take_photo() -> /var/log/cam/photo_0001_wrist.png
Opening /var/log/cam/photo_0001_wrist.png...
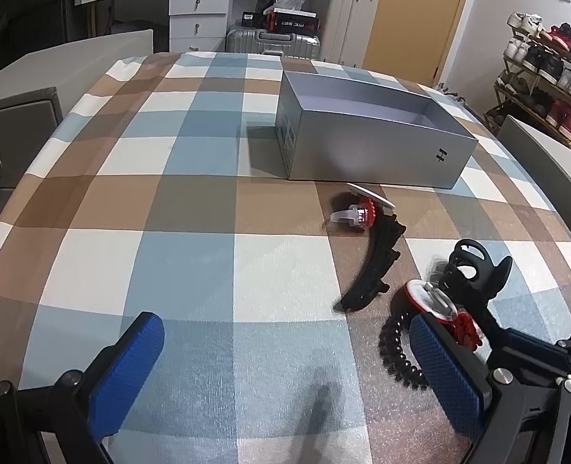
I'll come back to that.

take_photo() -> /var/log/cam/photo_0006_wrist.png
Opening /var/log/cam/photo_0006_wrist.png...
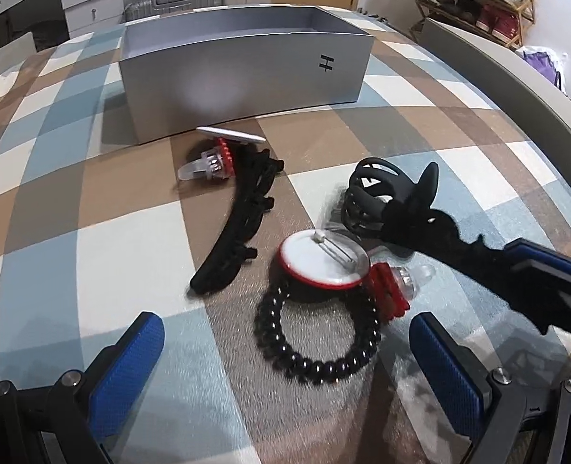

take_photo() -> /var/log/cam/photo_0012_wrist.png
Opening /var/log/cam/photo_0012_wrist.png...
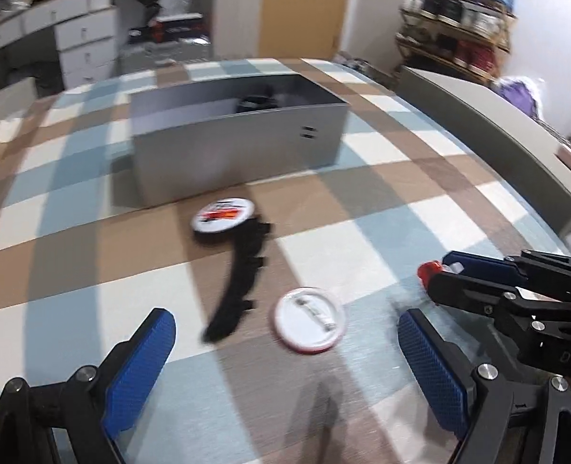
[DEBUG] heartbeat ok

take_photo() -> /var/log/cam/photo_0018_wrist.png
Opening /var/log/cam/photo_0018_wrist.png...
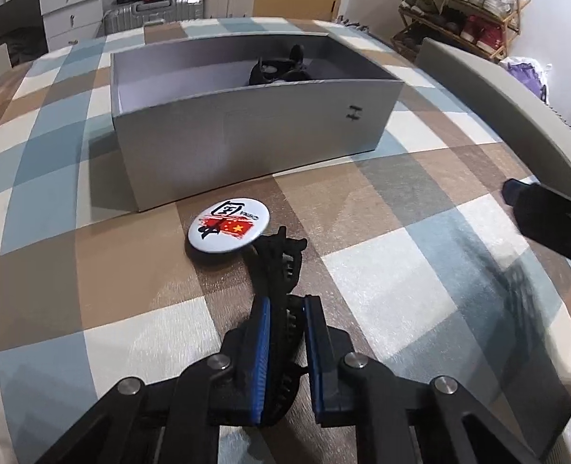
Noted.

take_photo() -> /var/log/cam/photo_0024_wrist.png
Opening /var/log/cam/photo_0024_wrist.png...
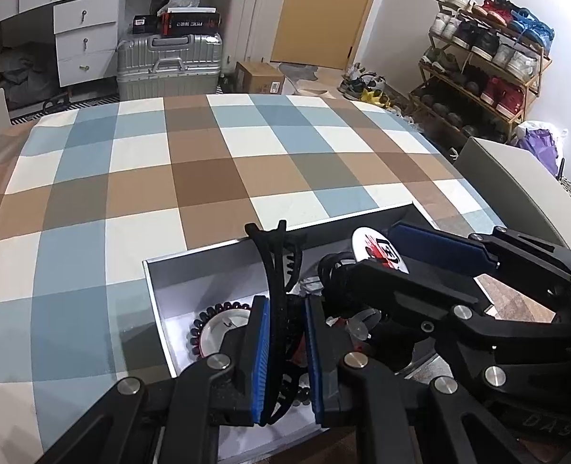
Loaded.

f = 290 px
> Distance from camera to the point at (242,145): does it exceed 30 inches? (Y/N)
N
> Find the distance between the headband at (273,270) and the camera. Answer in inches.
5.2
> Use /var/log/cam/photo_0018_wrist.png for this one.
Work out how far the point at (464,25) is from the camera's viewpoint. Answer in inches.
38.3
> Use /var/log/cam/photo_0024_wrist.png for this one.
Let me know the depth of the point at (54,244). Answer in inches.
7.1
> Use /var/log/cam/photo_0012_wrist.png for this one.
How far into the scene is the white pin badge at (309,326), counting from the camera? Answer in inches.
6.2
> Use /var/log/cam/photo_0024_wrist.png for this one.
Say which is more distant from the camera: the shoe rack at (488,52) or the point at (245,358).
shoe rack at (488,52)
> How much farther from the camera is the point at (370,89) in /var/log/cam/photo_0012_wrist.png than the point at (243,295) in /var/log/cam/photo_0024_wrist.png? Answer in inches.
11.4
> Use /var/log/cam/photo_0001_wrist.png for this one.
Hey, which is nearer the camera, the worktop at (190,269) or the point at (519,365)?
point at (519,365)
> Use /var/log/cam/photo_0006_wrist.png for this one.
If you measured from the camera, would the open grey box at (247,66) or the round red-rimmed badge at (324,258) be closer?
round red-rimmed badge
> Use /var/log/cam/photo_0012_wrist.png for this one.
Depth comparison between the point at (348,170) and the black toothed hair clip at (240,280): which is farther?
point at (348,170)
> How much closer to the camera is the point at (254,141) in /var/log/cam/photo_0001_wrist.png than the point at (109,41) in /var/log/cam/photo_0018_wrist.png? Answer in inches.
1.8
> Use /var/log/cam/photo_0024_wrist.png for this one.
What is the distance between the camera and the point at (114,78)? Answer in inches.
47.0
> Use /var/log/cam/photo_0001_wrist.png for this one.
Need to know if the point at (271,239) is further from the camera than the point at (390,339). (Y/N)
Y
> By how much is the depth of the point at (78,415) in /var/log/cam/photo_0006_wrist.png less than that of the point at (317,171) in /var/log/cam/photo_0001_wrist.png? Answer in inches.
7.4
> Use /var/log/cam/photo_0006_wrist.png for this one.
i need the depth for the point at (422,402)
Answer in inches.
4.1
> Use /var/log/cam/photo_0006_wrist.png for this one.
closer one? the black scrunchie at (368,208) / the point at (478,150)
black scrunchie at (368,208)
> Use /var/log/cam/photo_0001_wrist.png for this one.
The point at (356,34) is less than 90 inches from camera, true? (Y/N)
Y
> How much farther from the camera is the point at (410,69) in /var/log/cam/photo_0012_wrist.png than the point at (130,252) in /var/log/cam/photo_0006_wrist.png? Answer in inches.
13.6
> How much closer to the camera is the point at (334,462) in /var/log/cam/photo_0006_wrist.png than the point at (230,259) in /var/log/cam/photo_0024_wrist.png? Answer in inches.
2.5
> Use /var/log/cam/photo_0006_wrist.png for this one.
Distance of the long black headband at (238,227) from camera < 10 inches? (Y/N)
Y
